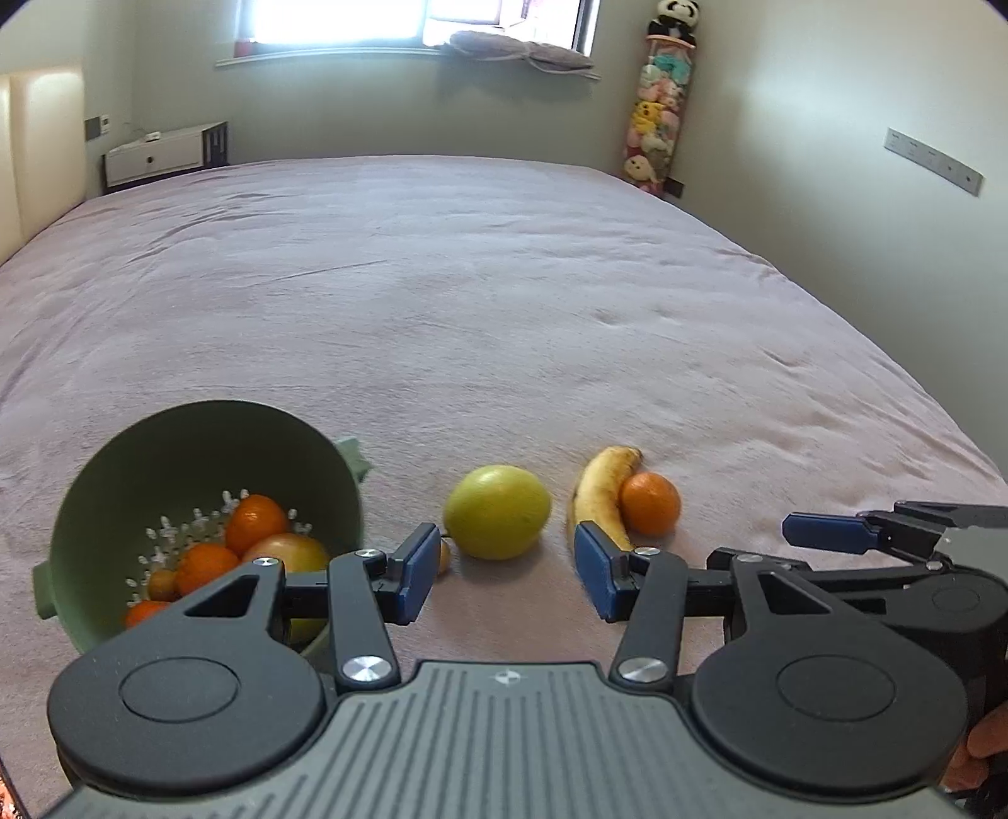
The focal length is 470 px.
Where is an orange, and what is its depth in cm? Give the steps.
Pixel: (651, 504)
Edges: (635, 534), (663, 476)
Size in pixels = sqrt((663 - 635)^2 + (534 - 476)^2) = 64 px
True size: about 4.8 cm
Distance = focal length * true size / size in pixels = 470 * 4.8 / 64 = 35.2 cm
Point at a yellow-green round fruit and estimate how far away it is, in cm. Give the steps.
Pixel: (496, 512)
Edges: (474, 558), (517, 467)
Size in pixels = sqrt((517 - 474)^2 + (558 - 467)^2) = 101 px
True size: about 6.6 cm
Distance = focal length * true size / size in pixels = 470 * 6.6 / 101 = 30.7 cm
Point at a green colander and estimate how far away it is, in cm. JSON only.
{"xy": [189, 454], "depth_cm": 27.5}
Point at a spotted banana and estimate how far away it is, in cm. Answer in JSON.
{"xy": [596, 492], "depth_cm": 33.1}
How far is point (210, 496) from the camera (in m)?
0.293
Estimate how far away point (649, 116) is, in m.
2.024
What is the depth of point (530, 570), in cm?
30.8
